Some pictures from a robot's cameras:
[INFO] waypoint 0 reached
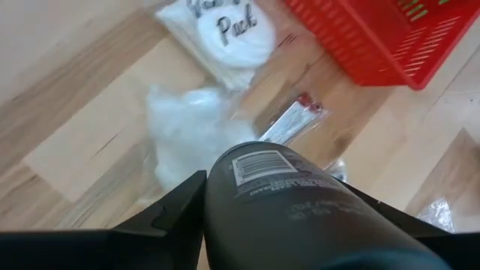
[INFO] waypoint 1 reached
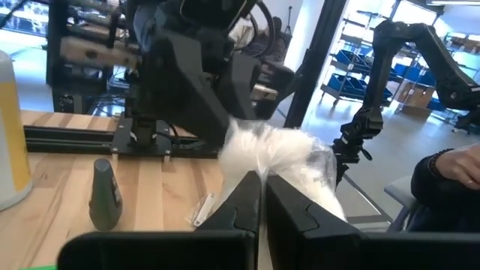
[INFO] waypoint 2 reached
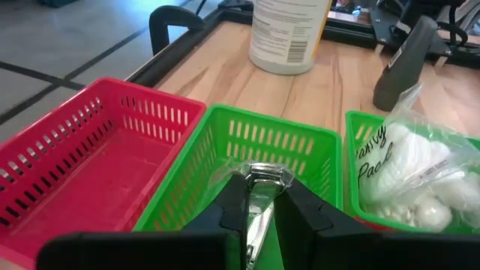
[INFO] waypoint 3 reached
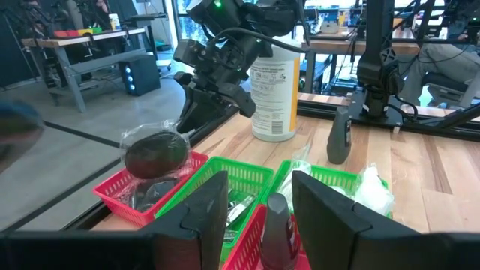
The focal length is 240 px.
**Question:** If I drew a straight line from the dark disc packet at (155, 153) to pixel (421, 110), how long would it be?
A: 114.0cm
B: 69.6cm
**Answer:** B: 69.6cm

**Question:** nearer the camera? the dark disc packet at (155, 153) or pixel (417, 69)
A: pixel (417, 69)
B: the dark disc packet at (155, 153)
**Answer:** B: the dark disc packet at (155, 153)

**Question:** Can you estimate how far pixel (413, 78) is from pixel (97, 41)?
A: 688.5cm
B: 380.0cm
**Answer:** B: 380.0cm

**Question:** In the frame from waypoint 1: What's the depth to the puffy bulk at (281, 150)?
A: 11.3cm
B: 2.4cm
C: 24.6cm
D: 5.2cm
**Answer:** A: 11.3cm

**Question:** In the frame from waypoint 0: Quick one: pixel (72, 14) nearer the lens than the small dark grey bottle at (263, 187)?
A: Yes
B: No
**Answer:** B: No

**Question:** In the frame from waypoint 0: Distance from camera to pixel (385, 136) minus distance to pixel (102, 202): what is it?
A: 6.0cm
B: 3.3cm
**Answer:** A: 6.0cm

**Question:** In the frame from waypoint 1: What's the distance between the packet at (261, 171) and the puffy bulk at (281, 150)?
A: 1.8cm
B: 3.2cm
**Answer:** A: 1.8cm

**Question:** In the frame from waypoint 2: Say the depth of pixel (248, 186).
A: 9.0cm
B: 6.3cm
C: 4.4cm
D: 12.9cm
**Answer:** A: 9.0cm

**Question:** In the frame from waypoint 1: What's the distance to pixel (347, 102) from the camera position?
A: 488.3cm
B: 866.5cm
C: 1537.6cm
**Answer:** A: 488.3cm

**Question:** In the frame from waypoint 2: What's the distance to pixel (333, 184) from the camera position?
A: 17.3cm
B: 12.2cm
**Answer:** A: 17.3cm

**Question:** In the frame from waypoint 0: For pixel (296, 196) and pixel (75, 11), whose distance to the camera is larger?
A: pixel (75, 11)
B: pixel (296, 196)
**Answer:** A: pixel (75, 11)

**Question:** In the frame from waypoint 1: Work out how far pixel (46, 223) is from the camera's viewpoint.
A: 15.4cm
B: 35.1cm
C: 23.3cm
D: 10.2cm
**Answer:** B: 35.1cm

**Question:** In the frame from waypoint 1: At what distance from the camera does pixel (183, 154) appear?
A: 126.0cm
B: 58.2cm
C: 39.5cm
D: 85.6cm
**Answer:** B: 58.2cm

